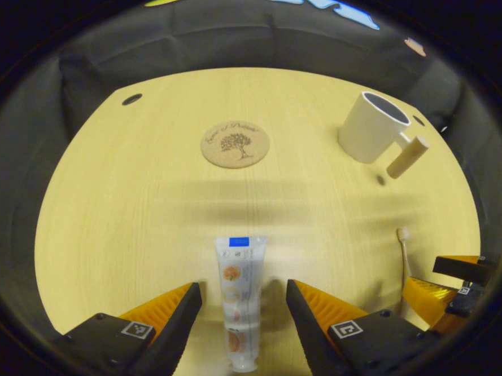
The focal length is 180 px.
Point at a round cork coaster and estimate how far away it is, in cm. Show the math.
Location: (235, 142)
Opposite edges: (200, 144), (269, 144)
Span in pixels = 269 − 200 = 69 px
Real span ≈ 10.3 cm
Distance = focal length × real span / span in pixels = 180 × 10.3 / 69 = 26.9 cm
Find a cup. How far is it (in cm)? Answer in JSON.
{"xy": [376, 124], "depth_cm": 17.3}
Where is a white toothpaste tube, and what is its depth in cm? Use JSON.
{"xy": [240, 251], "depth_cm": 14.4}
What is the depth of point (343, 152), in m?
0.26
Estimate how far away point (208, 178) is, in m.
0.23
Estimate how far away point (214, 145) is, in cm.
25.3
